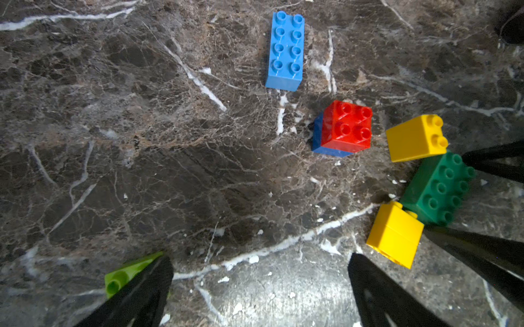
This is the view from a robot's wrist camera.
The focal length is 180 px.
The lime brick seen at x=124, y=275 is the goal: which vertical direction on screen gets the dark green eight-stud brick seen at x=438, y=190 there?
Down
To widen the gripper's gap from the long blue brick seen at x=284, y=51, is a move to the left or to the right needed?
Left
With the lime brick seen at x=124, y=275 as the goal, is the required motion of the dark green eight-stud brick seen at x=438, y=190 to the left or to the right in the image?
Left
